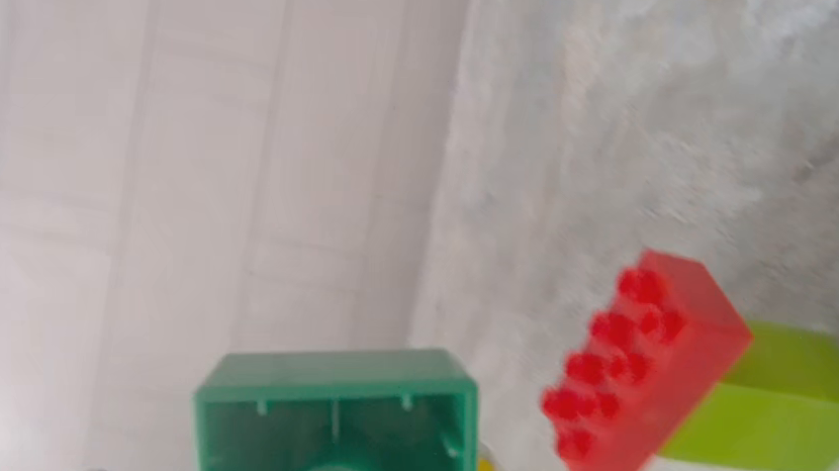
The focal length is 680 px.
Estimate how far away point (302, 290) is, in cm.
73.1
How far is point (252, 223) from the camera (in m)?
0.71
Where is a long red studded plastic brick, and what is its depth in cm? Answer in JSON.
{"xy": [666, 338], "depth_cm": 18.0}
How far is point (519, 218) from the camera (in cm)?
47.6
